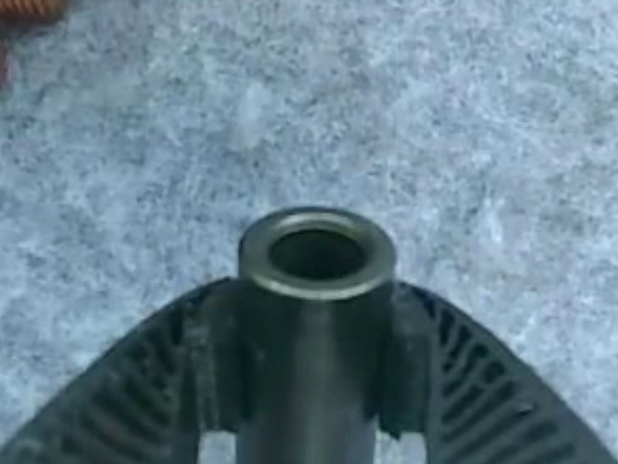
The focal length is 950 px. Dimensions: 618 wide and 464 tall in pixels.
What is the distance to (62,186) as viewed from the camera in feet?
0.55

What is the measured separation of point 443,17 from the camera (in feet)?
0.52

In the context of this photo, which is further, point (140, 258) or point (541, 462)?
point (140, 258)

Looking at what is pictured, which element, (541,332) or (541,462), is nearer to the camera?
(541,462)

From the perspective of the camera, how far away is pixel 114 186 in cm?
16.6

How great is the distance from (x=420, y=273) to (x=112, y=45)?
0.215 ft

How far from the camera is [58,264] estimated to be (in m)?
0.17

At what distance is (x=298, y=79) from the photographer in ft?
0.53

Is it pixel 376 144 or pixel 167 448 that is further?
pixel 376 144

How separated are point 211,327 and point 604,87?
0.08m

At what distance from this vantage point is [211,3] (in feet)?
0.54

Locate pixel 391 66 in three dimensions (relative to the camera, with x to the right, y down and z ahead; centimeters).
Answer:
(1.4, -2.8, 15.9)

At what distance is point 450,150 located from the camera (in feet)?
0.52

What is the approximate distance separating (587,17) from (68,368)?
0.10 meters

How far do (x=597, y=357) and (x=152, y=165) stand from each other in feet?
0.27

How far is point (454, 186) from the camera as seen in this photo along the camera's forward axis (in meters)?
0.16

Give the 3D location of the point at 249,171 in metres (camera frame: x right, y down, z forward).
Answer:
(-0.010, -0.010, 0.163)

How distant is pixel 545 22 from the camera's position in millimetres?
154

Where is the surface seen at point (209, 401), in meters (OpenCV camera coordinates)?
(-0.012, 0.020, 0.119)

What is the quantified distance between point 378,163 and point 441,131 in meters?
0.01

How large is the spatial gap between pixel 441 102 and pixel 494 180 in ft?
0.05
